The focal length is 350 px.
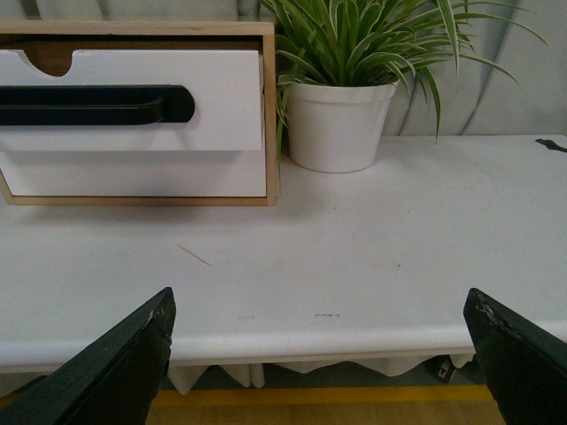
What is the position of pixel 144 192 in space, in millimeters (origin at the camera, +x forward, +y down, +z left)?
(435, -30, 172)

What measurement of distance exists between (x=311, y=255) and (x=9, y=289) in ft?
0.94

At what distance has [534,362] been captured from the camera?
76 millimetres

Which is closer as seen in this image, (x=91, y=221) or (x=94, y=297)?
(x=94, y=297)

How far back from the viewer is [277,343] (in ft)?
0.90

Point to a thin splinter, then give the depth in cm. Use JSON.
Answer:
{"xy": [195, 256], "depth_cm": 36.3}

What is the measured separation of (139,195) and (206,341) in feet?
0.78

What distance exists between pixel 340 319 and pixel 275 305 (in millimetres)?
56

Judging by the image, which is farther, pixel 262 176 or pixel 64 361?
pixel 262 176

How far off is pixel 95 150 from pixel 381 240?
0.967ft

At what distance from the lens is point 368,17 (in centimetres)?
40.5

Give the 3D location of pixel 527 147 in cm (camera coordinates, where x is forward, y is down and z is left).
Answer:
(62.8, -12.5, -43.8)

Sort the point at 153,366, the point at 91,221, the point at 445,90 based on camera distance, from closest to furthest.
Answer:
the point at 153,366 < the point at 91,221 < the point at 445,90

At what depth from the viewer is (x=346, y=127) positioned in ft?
1.59

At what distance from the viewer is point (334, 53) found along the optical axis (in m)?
0.47

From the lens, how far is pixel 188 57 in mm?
264

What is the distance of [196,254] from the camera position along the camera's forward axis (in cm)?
36.6

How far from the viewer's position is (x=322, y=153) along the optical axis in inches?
20.36
